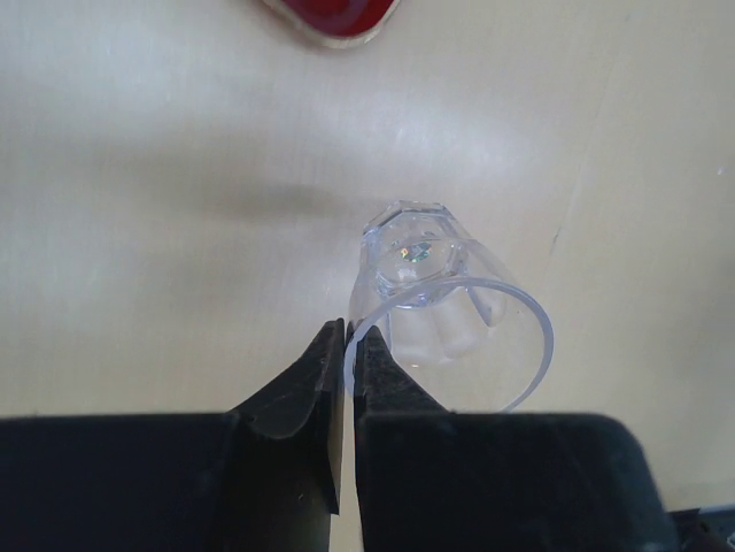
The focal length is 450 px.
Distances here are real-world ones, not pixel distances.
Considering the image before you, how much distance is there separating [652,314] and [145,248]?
0.374m

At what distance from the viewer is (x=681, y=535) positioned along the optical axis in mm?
478

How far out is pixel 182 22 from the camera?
0.193m

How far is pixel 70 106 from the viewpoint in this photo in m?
0.188

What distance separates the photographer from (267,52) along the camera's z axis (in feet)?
0.681

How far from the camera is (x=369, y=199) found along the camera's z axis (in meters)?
0.248

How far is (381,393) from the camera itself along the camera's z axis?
0.286 feet

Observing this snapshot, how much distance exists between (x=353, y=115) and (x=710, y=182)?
11.48 inches

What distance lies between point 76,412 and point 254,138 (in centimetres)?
16.5

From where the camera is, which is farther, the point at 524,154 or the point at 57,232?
the point at 524,154

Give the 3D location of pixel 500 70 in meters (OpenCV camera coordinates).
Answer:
(0.073, -0.119, 0.251)

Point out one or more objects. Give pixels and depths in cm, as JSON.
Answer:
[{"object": "tray", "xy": [333, 16], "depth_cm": 20.4}]

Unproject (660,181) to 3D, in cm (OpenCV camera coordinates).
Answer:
(21.0, -7.3, 32.2)

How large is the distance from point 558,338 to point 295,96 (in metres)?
0.250

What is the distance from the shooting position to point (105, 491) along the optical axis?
31mm

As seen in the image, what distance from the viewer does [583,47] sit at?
0.266 meters

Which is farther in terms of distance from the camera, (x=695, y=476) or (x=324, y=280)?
(x=695, y=476)
